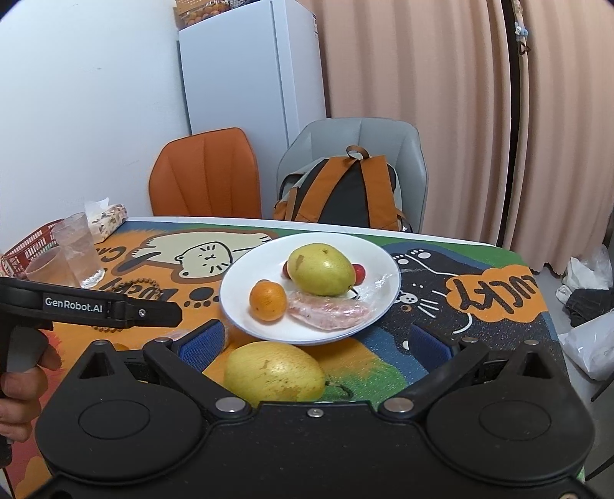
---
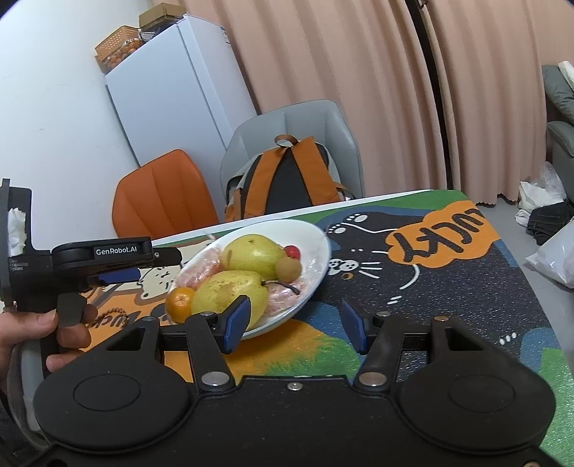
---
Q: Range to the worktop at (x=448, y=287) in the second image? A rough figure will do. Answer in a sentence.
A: The depth is 23 centimetres.
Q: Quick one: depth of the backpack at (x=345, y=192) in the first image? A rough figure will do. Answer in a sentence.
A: I'd estimate 73 centimetres.
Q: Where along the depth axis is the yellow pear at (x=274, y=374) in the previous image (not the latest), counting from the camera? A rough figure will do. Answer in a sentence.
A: The camera is 19 centimetres from the yellow pear at (x=274, y=374) in the previous image (not the latest).
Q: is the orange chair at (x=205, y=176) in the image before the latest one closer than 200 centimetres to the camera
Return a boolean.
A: true
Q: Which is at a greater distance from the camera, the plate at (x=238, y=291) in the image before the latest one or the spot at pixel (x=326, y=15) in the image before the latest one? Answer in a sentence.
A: The more distant is the spot at pixel (x=326, y=15) in the image before the latest one.
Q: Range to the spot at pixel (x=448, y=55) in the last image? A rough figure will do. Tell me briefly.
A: Roughly 98 centimetres from the viewpoint.
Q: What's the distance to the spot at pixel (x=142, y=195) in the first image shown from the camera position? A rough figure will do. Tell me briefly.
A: 99 centimetres.
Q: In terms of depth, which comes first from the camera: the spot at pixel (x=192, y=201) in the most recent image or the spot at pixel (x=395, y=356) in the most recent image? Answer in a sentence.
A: It looks like the spot at pixel (x=395, y=356) in the most recent image is nearer.
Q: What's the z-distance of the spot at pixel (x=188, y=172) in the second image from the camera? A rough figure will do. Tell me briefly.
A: Roughly 101 centimetres.
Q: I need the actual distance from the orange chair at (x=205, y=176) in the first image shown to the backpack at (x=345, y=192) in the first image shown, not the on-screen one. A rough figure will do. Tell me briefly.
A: Estimated: 67 centimetres.
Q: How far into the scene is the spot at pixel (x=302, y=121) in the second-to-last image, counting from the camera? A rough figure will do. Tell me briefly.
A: Close to 107 centimetres.
